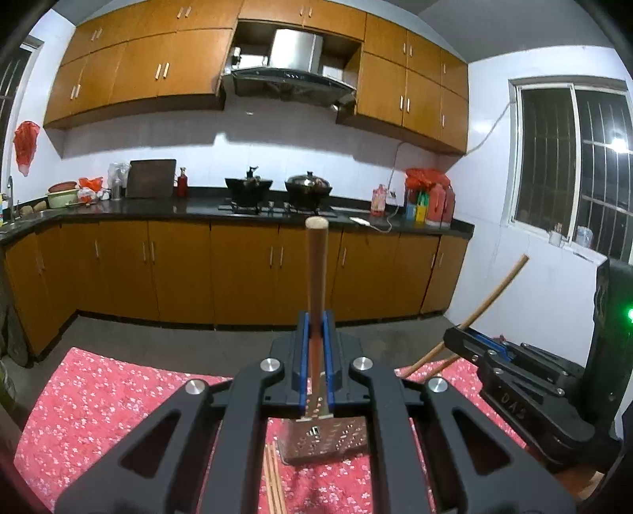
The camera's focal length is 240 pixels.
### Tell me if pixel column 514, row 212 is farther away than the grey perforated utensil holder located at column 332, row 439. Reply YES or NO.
YES

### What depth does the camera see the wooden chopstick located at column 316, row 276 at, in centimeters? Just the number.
9.2

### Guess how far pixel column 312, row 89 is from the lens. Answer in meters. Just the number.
1.313

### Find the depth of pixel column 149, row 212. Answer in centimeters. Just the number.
109.3

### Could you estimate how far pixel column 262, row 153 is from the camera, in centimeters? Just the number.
166.3

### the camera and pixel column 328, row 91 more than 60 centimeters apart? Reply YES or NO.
YES

